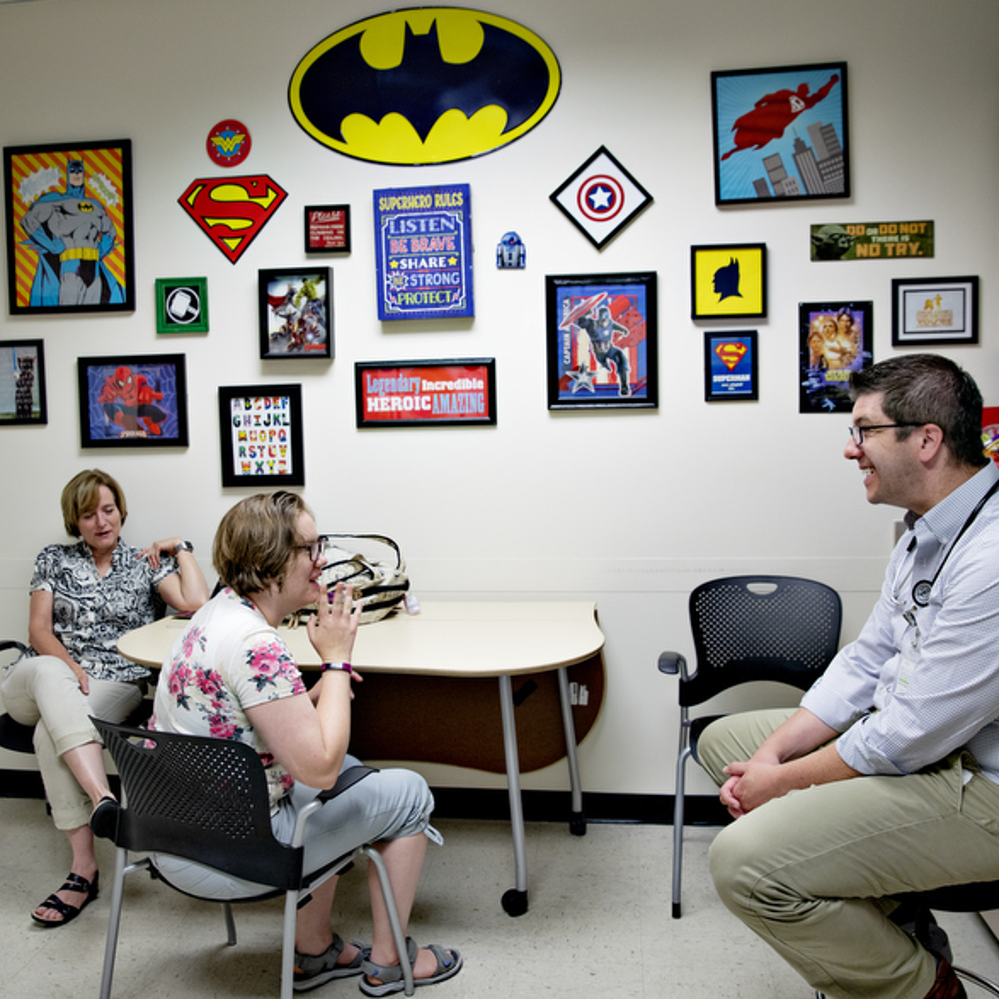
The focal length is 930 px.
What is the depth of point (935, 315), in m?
2.967
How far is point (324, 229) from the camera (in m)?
3.199
